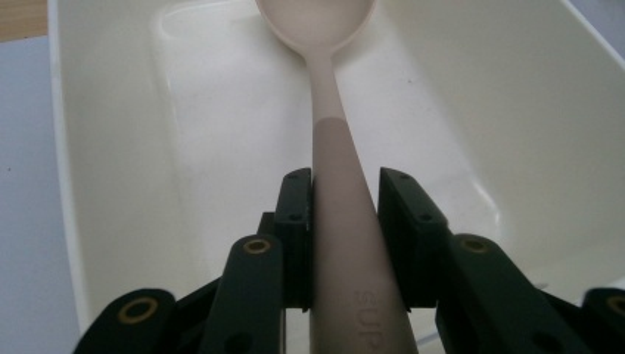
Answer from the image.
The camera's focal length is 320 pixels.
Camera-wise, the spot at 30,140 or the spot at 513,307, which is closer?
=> Should be the spot at 513,307.
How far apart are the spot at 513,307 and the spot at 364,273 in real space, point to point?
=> Looks like 30 mm.
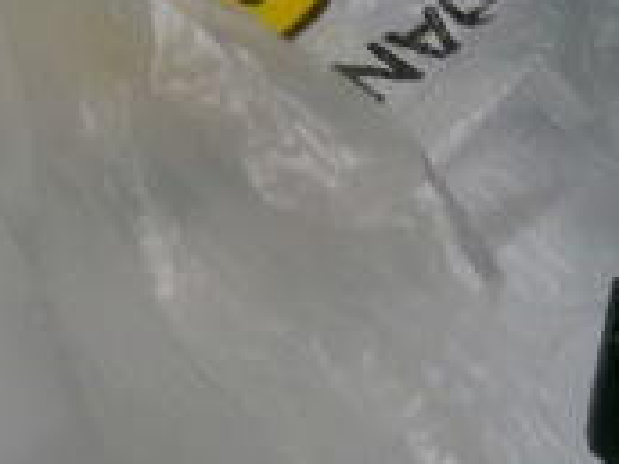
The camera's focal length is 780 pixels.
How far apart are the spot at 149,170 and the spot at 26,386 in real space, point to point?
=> Looks like 85 mm.
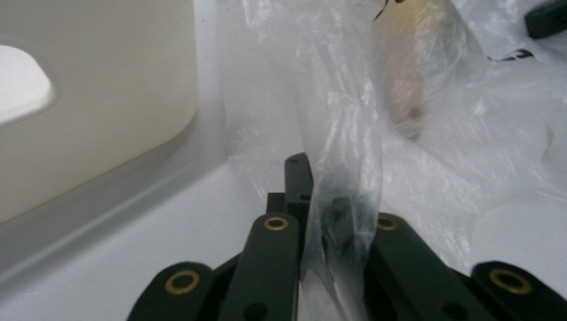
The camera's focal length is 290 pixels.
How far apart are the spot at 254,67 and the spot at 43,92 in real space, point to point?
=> Looks like 105 mm.
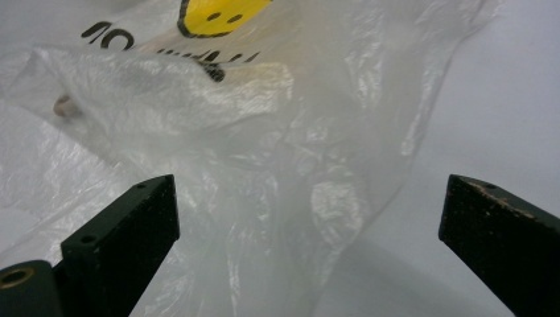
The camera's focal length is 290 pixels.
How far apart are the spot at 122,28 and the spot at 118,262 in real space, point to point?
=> Looks like 260 mm.
